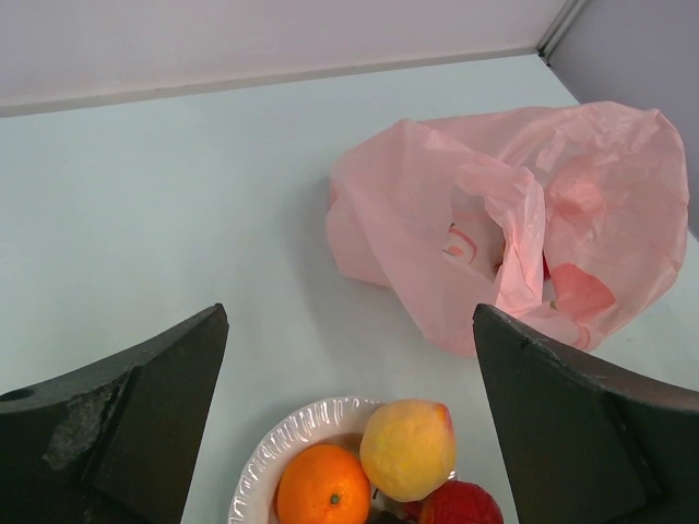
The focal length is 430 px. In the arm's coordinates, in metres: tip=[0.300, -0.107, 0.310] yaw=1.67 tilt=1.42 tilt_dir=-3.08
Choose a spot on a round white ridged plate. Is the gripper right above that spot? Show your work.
Round white ridged plate: pixel (273, 442)
Where the gripper would land: (284, 436)
Offset right in the picture ≈ -0.009 m
Offset up in the picture ≈ -0.005 m
Picture right, in the arm's axes = (cos(yaw), sin(yaw)) = (cos(1.67), sin(1.67)) = (-0.099, 0.995)
Picture up, in the arm's axes = (-sin(yaw), cos(yaw)) = (-0.995, -0.099)
Move = offset right × picture right + offset up × picture up = -0.009 × (-0.099, 0.995) + (-0.005) × (-0.995, -0.099) = (0.006, -0.008) m
New position = tip + move = (0.300, -0.107) + (0.006, -0.008) = (0.306, -0.115) m
Distance to move = √(0.006² + (-0.008)²) = 0.010 m
Lined up (within 0.02 m)? 0.010 < 0.02, so yes
